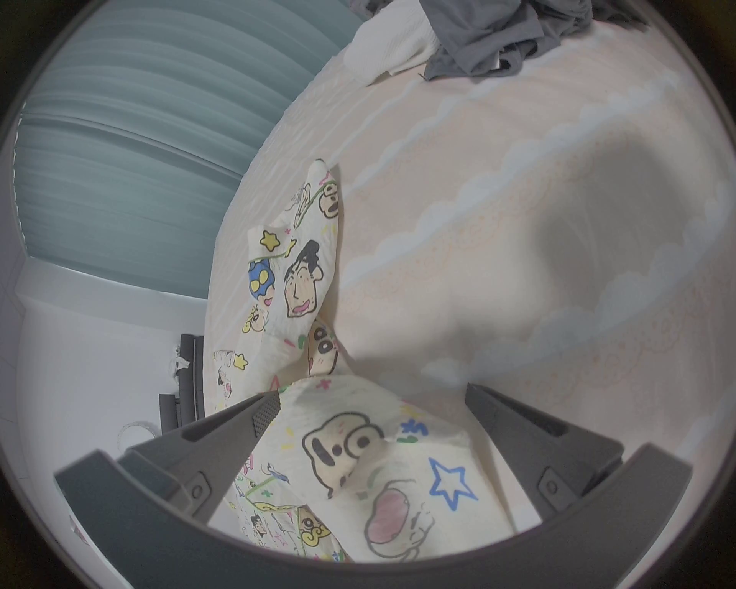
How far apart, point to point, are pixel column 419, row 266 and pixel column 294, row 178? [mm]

Approx. 268 millimetres

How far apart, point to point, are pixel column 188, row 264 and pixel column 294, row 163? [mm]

Approx. 2040 millimetres

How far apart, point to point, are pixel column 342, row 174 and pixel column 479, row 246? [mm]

Approx. 152 millimetres

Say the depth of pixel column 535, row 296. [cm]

Approx. 6.4 centimetres

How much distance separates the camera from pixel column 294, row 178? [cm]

Approx. 26.6 centimetres

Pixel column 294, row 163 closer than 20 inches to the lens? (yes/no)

Yes

